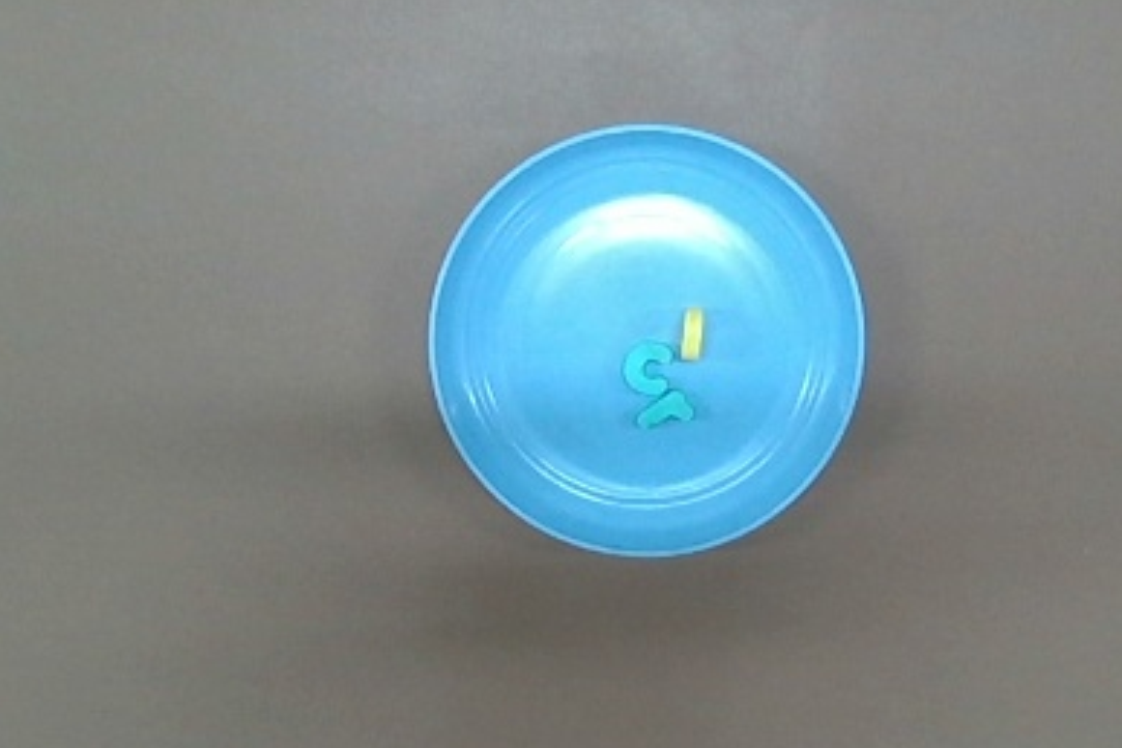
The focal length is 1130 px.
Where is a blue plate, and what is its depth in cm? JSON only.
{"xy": [650, 317], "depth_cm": 52.6}
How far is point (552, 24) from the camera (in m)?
0.51
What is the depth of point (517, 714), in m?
0.56
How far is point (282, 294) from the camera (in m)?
0.52
